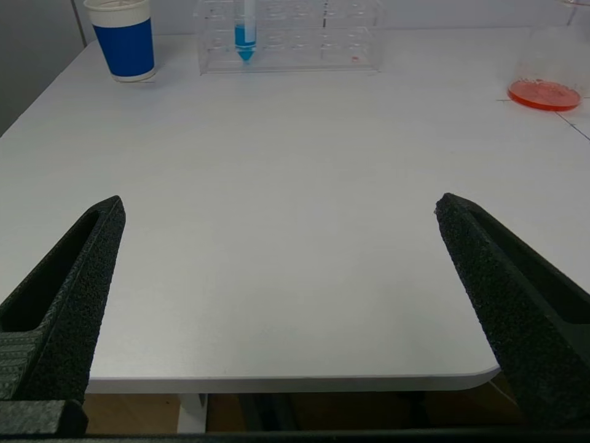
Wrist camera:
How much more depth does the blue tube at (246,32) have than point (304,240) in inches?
About 8.1 in.

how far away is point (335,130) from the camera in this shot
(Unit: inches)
About 16.3 in.

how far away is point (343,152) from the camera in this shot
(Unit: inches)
About 15.1 in.

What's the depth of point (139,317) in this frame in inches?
About 9.4 in.

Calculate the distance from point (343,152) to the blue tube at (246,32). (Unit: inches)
About 9.4 in.

